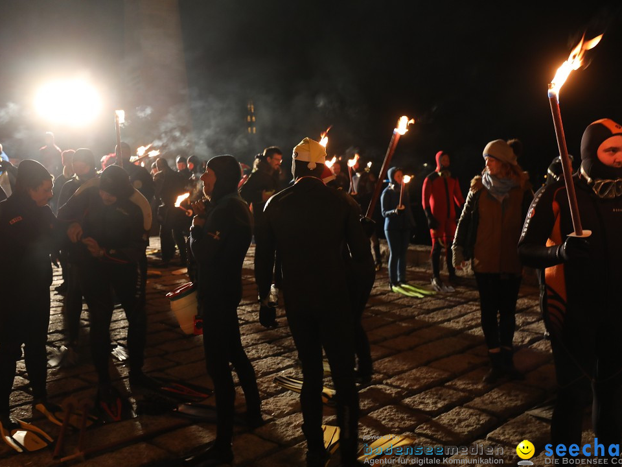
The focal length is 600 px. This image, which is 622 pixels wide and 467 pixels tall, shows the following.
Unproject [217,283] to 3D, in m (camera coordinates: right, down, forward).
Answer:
(-0.62, 0.33, 3.98)

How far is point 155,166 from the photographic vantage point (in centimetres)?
1351

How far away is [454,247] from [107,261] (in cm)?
309

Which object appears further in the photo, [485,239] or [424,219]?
[424,219]

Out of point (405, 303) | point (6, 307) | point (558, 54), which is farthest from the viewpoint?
point (558, 54)

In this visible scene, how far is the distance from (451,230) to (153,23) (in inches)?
1035

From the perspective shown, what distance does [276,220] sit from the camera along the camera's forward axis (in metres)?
3.76

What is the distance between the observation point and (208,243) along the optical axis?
4.00 meters

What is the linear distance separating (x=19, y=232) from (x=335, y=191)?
2639 mm

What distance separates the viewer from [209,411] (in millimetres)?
4652

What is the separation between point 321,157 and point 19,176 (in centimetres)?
258

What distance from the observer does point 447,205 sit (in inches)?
350

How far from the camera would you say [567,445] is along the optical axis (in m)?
3.24

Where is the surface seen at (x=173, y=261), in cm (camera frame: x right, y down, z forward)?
(-288, 58, 1257)

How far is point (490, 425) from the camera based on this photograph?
4269mm

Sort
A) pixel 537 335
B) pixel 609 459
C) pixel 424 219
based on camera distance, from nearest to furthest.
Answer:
pixel 609 459 → pixel 537 335 → pixel 424 219

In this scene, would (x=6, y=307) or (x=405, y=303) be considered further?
(x=405, y=303)

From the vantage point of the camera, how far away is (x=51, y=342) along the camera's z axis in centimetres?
681

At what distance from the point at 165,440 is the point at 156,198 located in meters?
8.87

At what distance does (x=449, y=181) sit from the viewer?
353 inches

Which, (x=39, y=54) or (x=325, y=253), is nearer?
(x=325, y=253)

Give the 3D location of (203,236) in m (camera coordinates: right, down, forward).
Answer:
(-0.72, 0.02, 4.05)

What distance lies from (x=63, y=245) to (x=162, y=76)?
2809 cm
